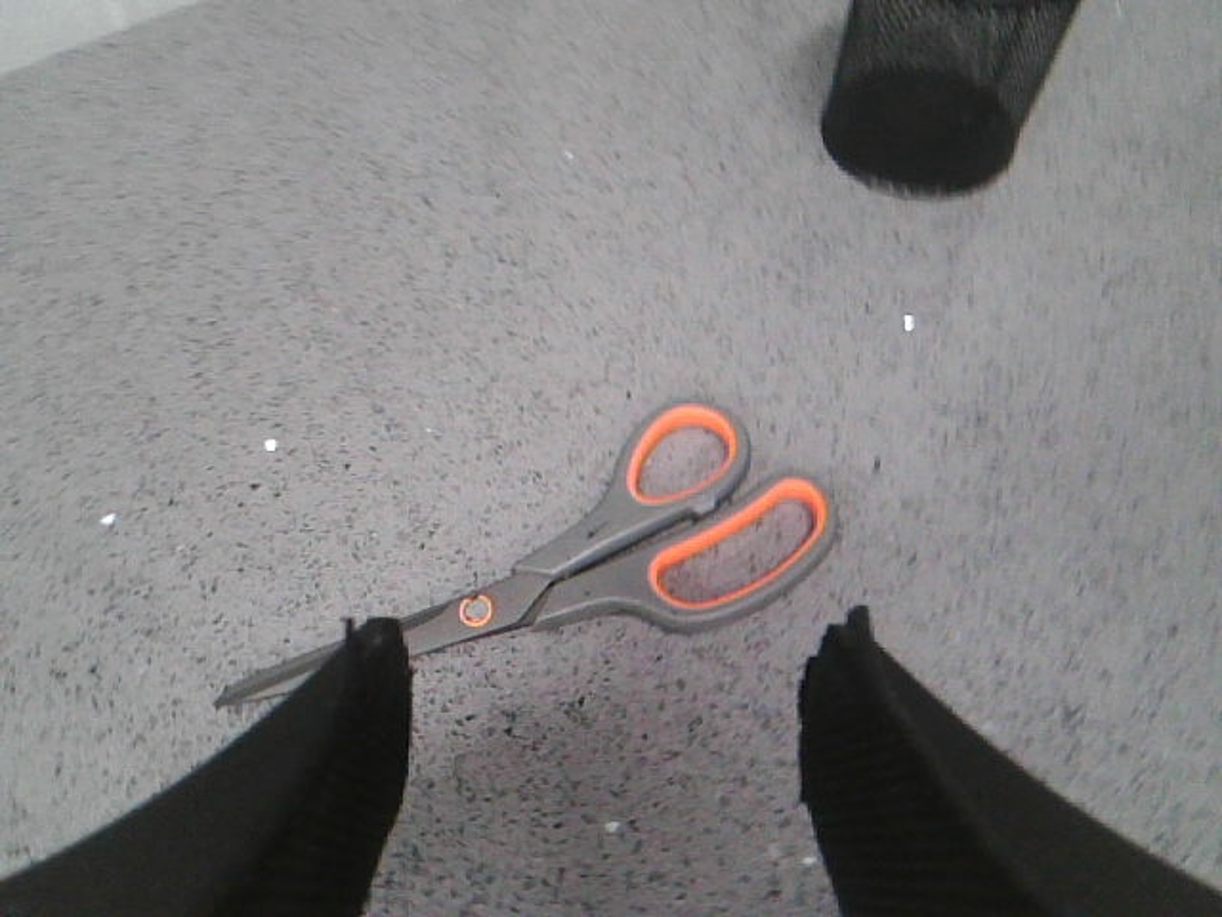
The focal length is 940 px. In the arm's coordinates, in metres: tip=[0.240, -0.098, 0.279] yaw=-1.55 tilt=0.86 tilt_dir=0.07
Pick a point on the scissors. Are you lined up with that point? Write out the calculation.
Scissors: at (596, 572)
Spot straight below the gripper: (624, 829)
Offset right in the image ≈ -0.008 m
Offset up in the image ≈ 0.073 m
Image right, in the arm's axes = (cos(yaw), sin(yaw)) = (cos(-1.55), sin(-1.55)) = (0.021, -1.000)
Image up, in the arm's axes = (-sin(yaw), cos(yaw)) = (1.000, 0.021)
Move = offset right × image right + offset up × image up = -0.008 × (0.021, -1.000) + 0.073 × (1.000, 0.021) = (0.073, 0.010) m
New position = tip + move = (0.240, -0.098) + (0.073, 0.010) = (0.313, -0.088) m
Length of the move = √(0.073² + 0.010²) = 0.074 m
Lined up (within 0.02 m)? 0.074 ≥ 0.02, so no
